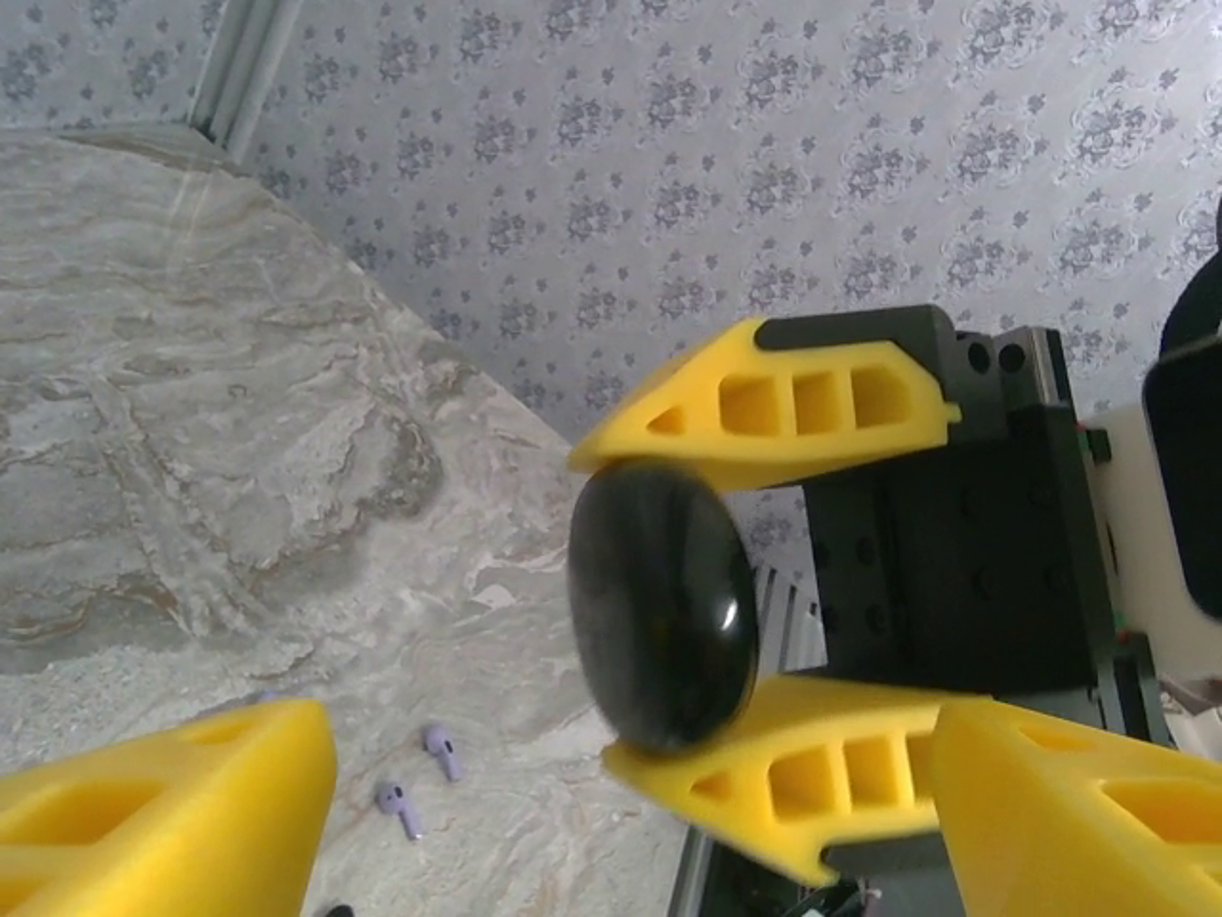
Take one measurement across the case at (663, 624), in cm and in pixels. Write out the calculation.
True span: about 4.1 cm
Endpoints: (652, 463), (673, 752)
Span in pixels = sqrt((673 - 652)^2 + (752 - 463)^2) = 290 px
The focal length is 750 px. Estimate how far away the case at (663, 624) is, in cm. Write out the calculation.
Depth = focal length * true span / span in pixels = 750 * 4.1 / 290 = 10.6 cm
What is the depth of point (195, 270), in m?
0.59
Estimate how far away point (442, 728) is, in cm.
44.8
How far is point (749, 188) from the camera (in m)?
0.68
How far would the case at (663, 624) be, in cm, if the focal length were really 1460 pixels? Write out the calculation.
Depth = focal length * true span / span in pixels = 1460 * 4.1 / 290 = 20.6 cm
